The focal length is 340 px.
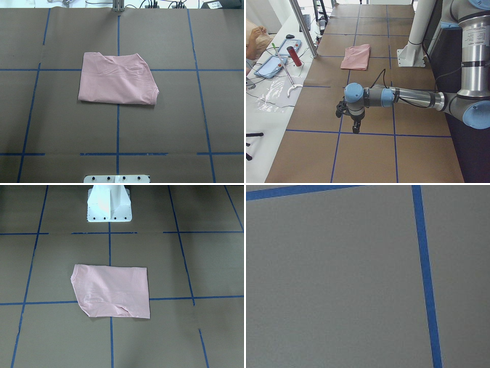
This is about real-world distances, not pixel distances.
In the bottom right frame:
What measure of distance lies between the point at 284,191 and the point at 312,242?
6.6 cm

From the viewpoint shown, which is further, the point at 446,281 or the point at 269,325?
the point at 269,325

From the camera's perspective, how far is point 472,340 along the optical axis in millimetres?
381

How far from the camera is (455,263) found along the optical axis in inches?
14.73

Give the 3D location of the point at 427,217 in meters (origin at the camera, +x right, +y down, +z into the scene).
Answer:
(0.066, -0.066, 0.372)

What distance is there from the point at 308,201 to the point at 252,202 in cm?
6.4

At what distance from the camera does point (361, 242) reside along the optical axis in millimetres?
384

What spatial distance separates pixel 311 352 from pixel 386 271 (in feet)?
0.422

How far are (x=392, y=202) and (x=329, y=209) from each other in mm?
72

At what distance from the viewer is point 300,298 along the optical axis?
39.8 cm

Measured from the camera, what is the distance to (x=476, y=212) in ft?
1.199

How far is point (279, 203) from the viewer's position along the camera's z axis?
0.390 metres

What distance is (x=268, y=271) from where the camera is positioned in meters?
0.399

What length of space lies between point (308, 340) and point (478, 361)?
0.197 m

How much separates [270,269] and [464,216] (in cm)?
22.9

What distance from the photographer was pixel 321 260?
1.282 ft

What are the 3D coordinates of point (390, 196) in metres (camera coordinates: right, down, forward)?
(0.026, -0.090, 0.375)

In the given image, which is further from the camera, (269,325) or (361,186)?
(269,325)

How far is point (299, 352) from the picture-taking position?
1.330 feet

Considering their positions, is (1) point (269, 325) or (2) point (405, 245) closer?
(2) point (405, 245)

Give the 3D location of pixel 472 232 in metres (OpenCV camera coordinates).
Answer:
(0.117, -0.049, 0.368)
